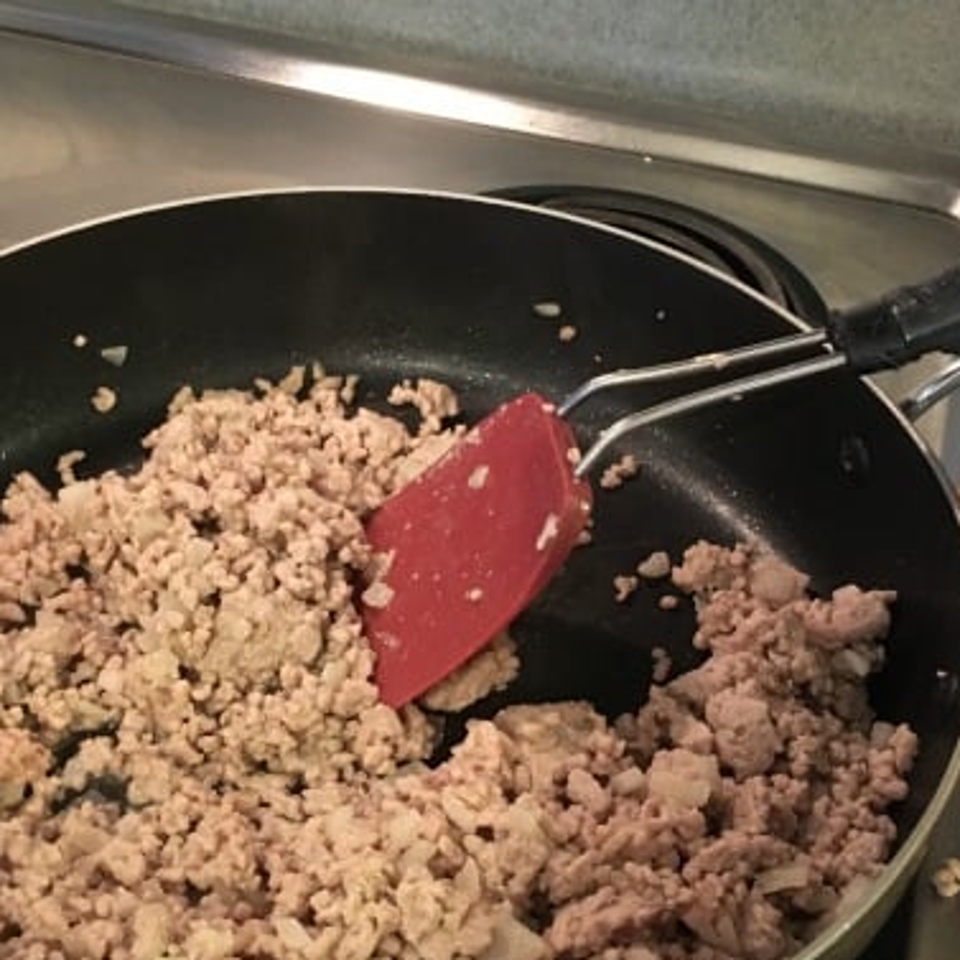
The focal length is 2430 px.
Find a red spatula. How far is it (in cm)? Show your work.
Location: (472, 543)
Opposite edges: (378, 688), (556, 411)
Apparent size = √((556 − 378)² + (688 − 411)²) = 329 px
True size ≈ 8.5 cm
Depth = focal length × true size / apparent size = 2430 × 8.5 / 329 = 62.8 cm
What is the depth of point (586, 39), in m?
0.753
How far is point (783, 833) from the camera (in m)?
0.568
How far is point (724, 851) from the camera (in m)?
0.553
